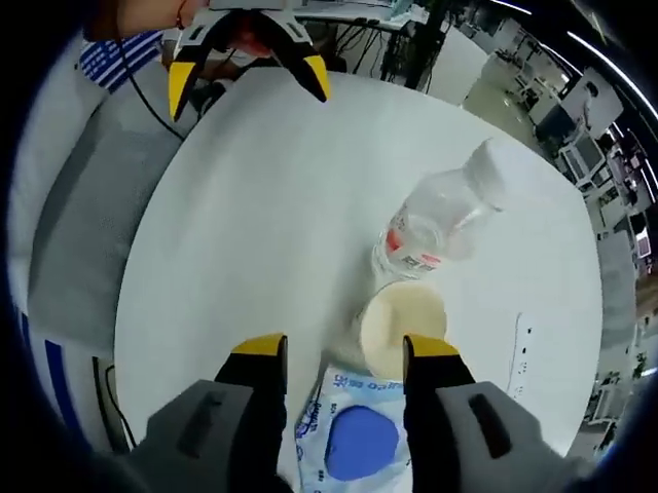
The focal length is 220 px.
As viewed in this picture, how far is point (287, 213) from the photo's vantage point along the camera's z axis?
243 millimetres

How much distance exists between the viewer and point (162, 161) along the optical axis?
9.86 inches

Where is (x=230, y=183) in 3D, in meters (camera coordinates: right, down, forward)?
(-0.142, -0.072, 0.249)

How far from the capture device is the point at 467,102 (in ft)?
5.909

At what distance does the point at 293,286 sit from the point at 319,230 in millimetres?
67

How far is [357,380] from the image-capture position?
0.168 meters

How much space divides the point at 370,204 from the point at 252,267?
155 mm

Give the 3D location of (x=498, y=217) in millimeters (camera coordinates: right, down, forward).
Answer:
(256, -36, 285)

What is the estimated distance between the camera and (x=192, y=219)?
22.5 centimetres

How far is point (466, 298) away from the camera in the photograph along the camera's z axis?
0.231 m

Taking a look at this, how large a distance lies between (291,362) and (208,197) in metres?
0.220

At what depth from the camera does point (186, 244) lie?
0.213 meters

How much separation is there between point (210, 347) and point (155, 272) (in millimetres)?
119

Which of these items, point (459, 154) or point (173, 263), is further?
point (459, 154)

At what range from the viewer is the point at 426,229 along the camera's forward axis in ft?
0.387

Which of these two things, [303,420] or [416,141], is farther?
[416,141]

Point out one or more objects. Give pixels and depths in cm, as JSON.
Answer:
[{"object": "table", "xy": [247, 77], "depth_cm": 34.8}, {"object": "cup", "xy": [403, 320], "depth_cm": 13.9}, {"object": "bottle", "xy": [442, 221], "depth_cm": 10.9}]
